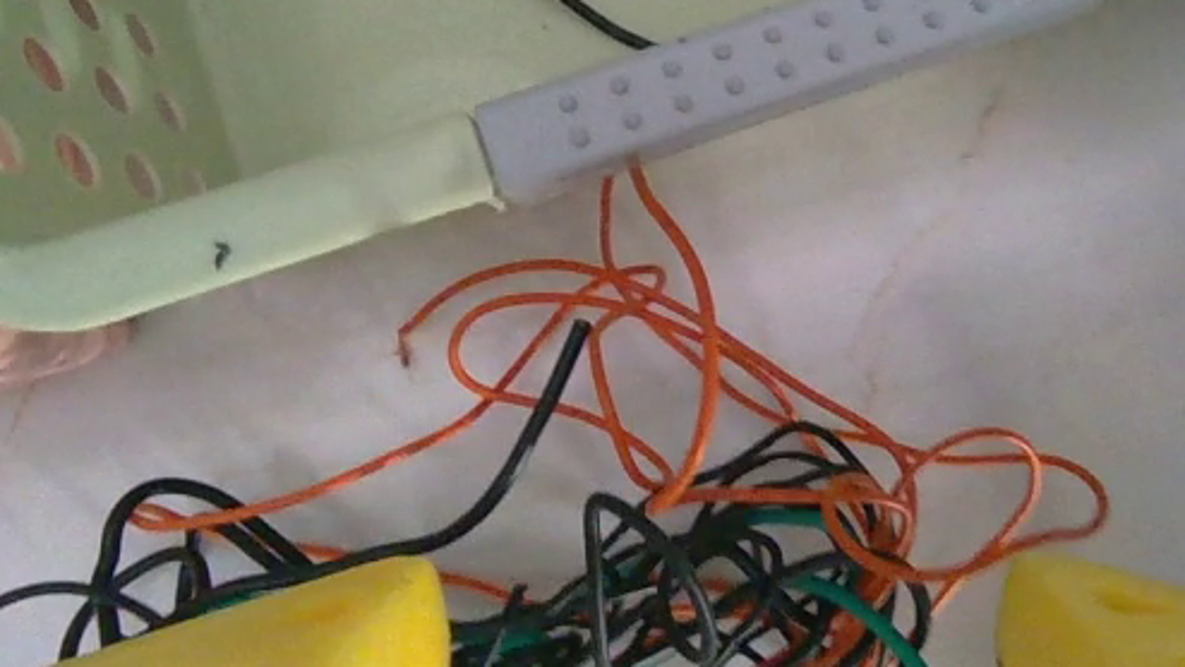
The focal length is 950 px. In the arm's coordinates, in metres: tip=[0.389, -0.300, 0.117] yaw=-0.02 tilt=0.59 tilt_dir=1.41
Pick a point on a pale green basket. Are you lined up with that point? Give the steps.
Pale green basket: at (229, 27)
Where the gripper would land: (685, 508)
Error right in the image ≈ -0.090 m
Error up in the image ≈ 0.092 m
Image right, in the arm's axes = (cos(yaw), sin(yaw)) = (cos(-0.02), sin(-0.02)) = (1.000, -0.020)
Image up, in the arm's axes = (-sin(yaw), cos(yaw)) = (0.020, 1.000)
Move = error right × image right + error up × image up = -0.090 × (1.000, -0.020) + 0.092 × (0.020, 1.000) = (-0.088, 0.094) m
Goal = tip + move = (0.389, -0.300) + (-0.088, 0.094) = (0.301, -0.206) m
Distance to move = √((-0.088)² + 0.094²) = 0.129 m
Lined up (within 0.02 m)? 0.129 ≥ 0.02, so no
